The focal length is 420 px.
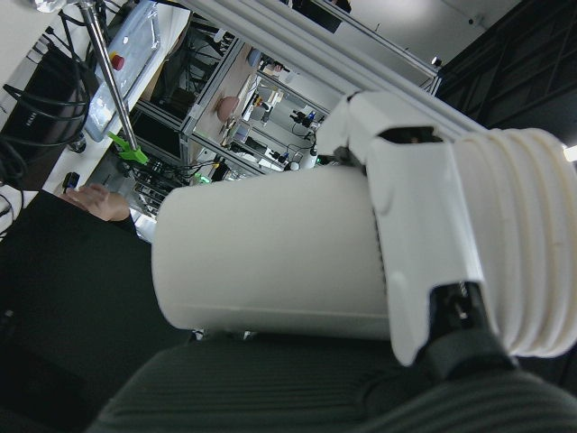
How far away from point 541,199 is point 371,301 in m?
0.04

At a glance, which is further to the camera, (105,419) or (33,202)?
(33,202)

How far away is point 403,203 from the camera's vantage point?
0.08m

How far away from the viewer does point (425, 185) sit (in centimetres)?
8.2

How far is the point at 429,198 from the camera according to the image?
8.1cm

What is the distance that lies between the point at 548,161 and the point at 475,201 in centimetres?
2.0

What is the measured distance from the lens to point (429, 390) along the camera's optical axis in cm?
7.4

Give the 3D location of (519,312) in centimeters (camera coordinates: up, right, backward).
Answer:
(-2.1, 5.3, -9.6)

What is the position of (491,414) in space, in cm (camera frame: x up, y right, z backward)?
(-3.0, 3.1, -6.4)

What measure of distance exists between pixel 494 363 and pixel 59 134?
71.1 centimetres

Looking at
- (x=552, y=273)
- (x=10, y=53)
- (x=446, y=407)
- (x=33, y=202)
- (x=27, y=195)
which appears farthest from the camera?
(x=27, y=195)

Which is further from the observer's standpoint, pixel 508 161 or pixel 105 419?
pixel 508 161

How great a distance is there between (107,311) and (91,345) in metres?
0.05

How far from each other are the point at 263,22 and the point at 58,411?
580 mm

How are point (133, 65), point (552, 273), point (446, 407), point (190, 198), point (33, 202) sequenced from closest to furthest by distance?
1. point (446, 407)
2. point (552, 273)
3. point (190, 198)
4. point (33, 202)
5. point (133, 65)

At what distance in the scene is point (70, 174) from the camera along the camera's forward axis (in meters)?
0.94

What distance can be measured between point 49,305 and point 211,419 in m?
0.63

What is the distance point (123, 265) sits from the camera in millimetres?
626

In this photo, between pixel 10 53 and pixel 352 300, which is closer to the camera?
pixel 352 300

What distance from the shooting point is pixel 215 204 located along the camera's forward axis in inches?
4.69

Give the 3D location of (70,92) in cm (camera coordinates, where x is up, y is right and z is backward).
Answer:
(18.6, -32.0, -60.9)

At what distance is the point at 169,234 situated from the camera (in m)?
0.12

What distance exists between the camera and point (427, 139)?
0.09 m
